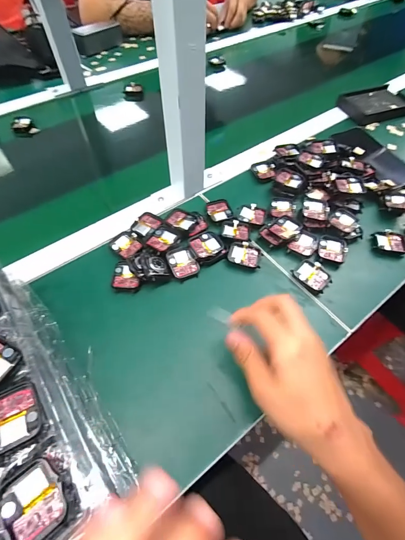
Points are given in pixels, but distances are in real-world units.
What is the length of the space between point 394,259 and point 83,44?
0.893m

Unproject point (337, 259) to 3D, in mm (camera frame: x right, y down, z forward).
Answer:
(185, -15, 387)

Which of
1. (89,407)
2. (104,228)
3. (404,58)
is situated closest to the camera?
(89,407)

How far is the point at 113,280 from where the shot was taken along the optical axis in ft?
1.191

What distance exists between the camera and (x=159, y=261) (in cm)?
36.7

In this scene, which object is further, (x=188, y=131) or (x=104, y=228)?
(x=104, y=228)

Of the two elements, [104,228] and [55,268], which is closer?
[55,268]

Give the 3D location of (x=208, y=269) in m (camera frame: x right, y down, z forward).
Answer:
(0.009, 0.000, 0.381)

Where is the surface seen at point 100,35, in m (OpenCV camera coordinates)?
(-0.273, -0.629, 0.760)

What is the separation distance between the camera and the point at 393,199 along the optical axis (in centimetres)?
44.1

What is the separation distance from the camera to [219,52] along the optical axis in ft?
2.759

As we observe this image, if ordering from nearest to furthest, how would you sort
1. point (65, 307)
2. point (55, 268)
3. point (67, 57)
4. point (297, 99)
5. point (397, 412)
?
point (65, 307) < point (55, 268) < point (67, 57) < point (397, 412) < point (297, 99)

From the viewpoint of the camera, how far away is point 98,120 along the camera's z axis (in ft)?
2.400

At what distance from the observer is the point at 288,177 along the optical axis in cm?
44.7

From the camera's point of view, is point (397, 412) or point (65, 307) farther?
point (397, 412)

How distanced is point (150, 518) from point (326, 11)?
134.8cm

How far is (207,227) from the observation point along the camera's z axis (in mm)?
410

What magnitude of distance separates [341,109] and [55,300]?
66.7 centimetres

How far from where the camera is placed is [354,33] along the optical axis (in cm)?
113.2

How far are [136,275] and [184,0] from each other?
0.285 meters

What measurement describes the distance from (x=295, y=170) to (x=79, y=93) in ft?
1.794

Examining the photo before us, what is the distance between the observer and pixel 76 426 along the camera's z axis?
0.704ft

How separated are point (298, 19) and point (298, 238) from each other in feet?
3.031
